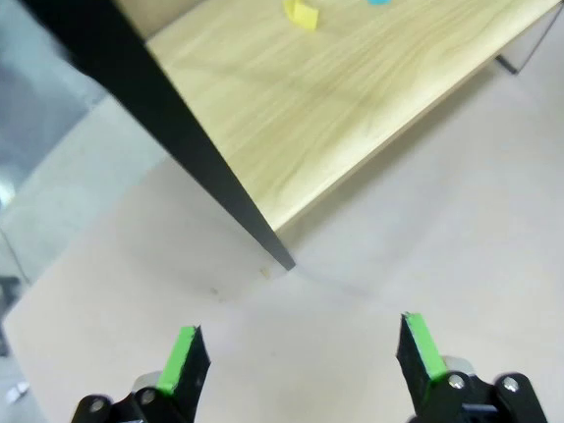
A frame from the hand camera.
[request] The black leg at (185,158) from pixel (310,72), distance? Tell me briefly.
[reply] About 177 mm apart.
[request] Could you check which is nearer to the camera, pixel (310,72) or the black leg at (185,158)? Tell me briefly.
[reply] Should be the black leg at (185,158).
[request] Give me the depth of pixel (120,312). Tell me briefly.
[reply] Approximately 378 mm.
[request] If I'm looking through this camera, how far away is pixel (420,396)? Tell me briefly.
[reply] It's 100 mm away.
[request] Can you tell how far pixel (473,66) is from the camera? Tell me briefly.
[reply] About 225 mm.
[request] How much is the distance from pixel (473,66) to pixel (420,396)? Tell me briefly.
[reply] 231 mm
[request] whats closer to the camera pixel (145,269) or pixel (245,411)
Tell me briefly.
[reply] The nearer one is pixel (245,411).
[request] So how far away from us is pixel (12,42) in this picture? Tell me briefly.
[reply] 1822 mm from the camera.
